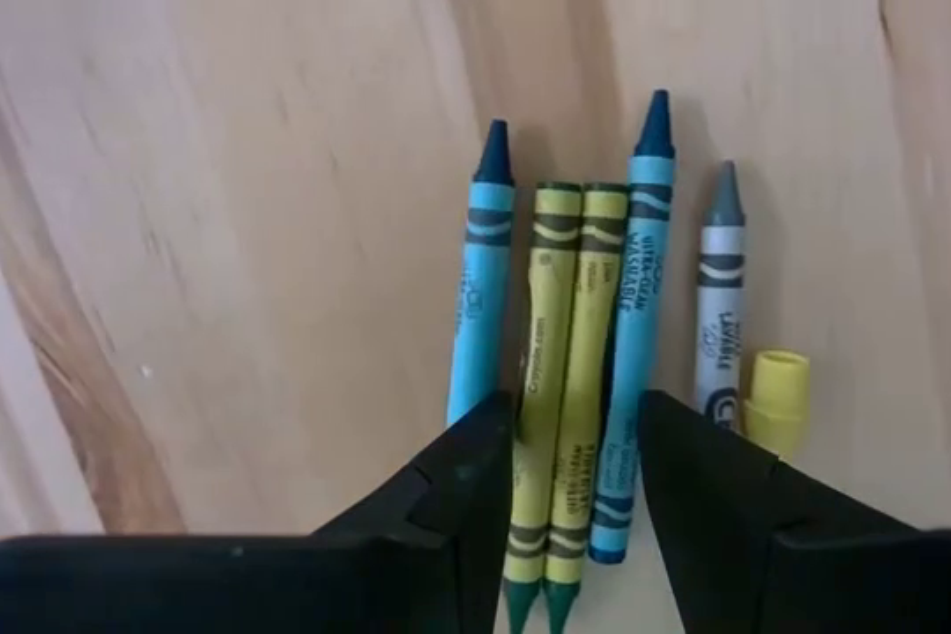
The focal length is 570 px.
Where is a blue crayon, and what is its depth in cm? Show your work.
Location: (652, 161)
Edges: (610, 562), (660, 90)
Size in the image = sqrt((660 - 610)^2 + (562 - 90)^2) = 475 px
True size: about 9.0 cm
Depth = focal length * true size / size in the image = 570 * 9.0 / 475 = 10.8 cm
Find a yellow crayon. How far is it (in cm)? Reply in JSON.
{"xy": [557, 194], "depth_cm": 10.2}
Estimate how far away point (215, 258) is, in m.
0.108
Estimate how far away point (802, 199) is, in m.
0.114
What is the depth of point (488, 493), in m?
0.073
